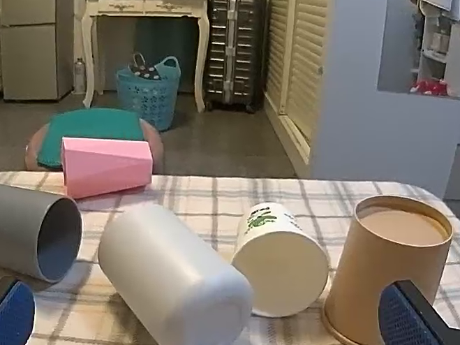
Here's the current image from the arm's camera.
1. If a spotlight sweeping sideways lit the brown paper cup @ (396,239) first and then the plain white cup @ (284,264), which way was it moving, right or left?
left
2. To bring the brown paper cup @ (396,239) horizontally closer to the grey cup @ (20,230), is moving it rightward in the image the wrong way?
yes
3. If the grey cup @ (20,230) drifted to the left in the image, would it gain clearance from the plain white cup @ (284,264)?
yes
